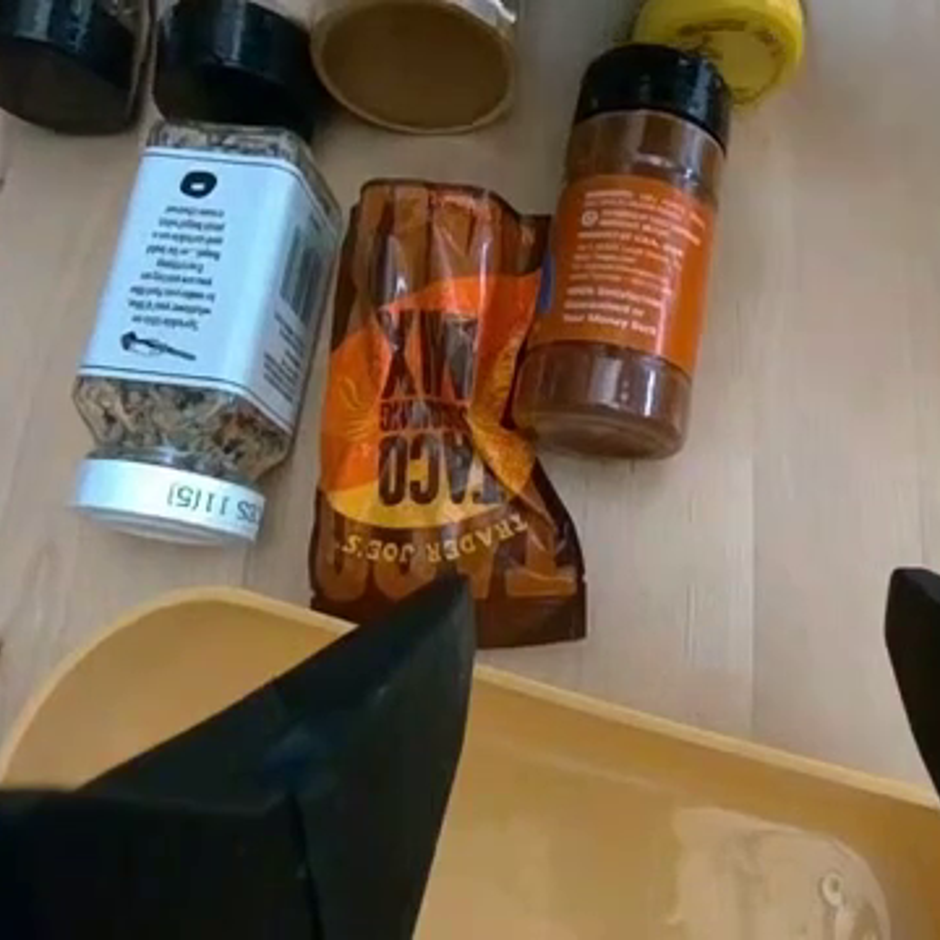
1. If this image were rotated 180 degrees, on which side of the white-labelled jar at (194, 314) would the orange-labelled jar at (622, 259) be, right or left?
left
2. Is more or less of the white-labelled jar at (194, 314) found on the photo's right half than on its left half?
less
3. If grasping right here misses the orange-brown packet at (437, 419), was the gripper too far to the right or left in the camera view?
right
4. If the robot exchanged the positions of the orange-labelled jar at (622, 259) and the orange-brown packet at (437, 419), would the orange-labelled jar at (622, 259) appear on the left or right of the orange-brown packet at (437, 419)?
left
